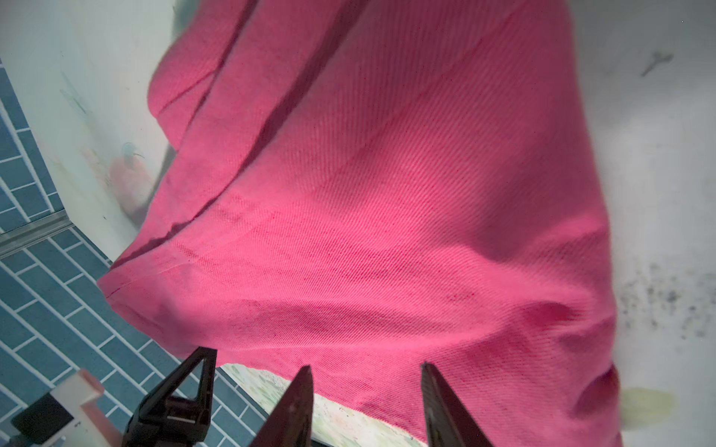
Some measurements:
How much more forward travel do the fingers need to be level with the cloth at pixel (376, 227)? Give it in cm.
4 centimetres in the pointing direction.
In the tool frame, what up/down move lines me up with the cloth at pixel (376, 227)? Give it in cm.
Shift 4 centimetres up.
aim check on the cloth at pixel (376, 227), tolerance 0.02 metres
Nope.
